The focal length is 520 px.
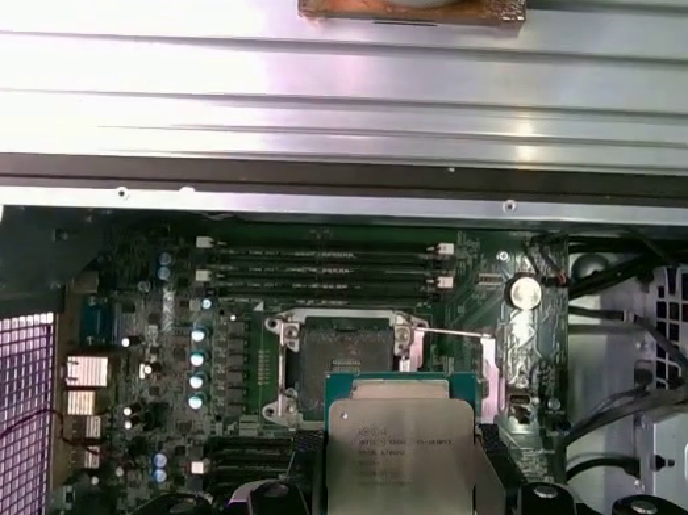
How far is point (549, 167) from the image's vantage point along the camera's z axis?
0.36m

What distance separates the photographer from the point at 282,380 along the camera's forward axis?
328 millimetres

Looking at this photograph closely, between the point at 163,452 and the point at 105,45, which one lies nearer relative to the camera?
the point at 163,452

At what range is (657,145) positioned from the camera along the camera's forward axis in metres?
0.36

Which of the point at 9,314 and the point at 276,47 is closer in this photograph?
the point at 9,314

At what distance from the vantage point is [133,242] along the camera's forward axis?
0.34 meters

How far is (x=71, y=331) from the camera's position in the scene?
0.31m

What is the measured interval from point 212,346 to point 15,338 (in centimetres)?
10.7

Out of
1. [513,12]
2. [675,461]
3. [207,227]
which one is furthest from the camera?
[513,12]

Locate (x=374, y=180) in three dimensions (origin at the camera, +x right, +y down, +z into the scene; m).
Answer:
(0.011, -0.027, 0.185)

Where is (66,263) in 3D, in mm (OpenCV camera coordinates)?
(-140, 3, 268)

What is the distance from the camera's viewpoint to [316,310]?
0.33 meters

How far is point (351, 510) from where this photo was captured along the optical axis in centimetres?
15.1

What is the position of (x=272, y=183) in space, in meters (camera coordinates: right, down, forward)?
(-0.025, -0.026, 0.186)

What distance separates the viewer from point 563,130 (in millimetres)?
359

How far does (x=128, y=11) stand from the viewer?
1.186ft

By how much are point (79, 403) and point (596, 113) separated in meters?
0.38

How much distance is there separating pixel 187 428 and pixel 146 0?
0.29 meters

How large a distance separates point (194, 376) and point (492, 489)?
0.779ft

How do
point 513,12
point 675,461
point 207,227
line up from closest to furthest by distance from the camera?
point 675,461 < point 207,227 < point 513,12

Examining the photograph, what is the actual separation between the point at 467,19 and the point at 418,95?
6.2 cm

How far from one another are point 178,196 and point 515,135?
256 mm

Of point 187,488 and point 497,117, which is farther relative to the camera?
point 497,117
